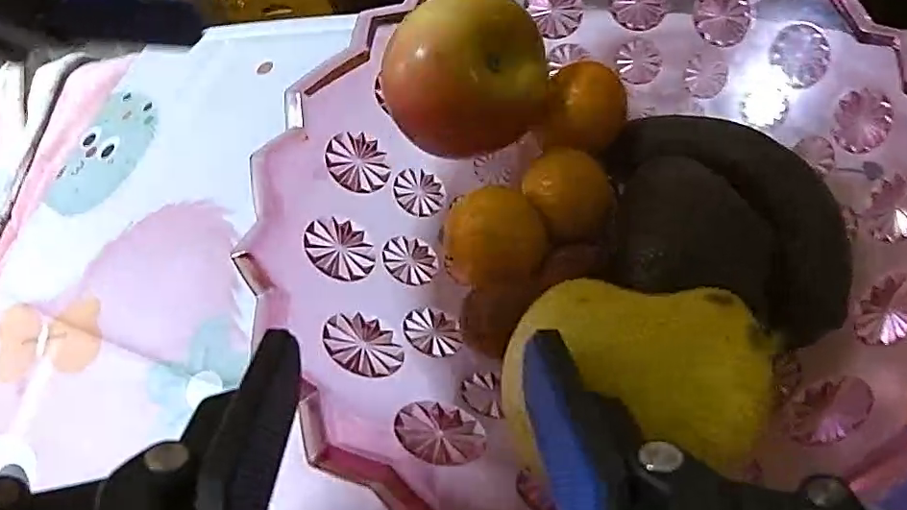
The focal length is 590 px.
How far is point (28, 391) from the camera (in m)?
0.279
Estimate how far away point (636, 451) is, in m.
0.081
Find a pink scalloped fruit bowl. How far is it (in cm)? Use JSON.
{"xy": [704, 30], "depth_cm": 24.3}
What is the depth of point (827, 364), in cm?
14.6
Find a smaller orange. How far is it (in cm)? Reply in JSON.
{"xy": [587, 104], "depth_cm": 22.7}
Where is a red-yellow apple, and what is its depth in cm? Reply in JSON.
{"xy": [464, 64], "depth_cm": 20.3}
